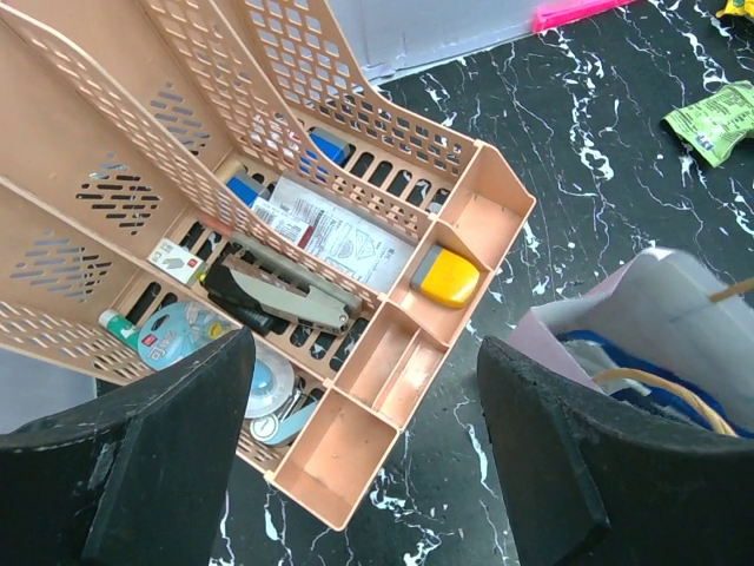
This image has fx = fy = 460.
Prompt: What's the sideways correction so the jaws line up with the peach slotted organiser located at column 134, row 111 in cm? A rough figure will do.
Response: Left: 15cm.

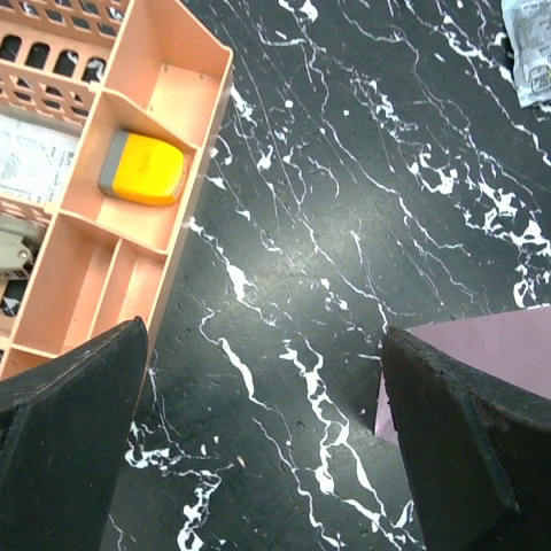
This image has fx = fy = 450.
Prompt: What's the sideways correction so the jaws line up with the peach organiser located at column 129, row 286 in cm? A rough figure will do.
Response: Left: 10cm.

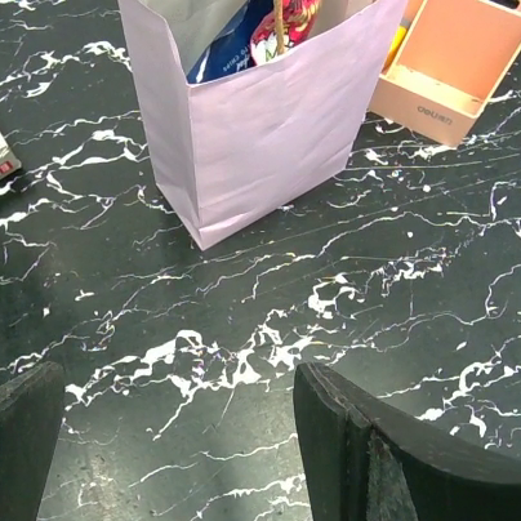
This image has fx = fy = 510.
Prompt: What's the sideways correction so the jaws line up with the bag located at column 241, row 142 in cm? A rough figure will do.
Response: Right: 3cm.

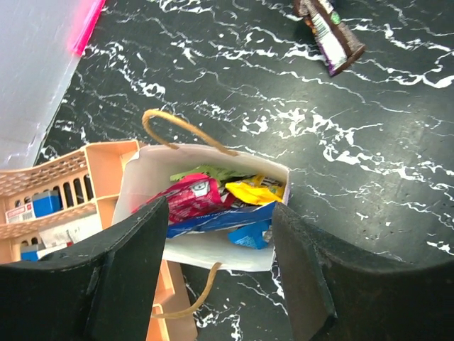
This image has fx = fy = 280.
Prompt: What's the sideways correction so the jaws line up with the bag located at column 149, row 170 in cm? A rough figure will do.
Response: Left: 7cm.

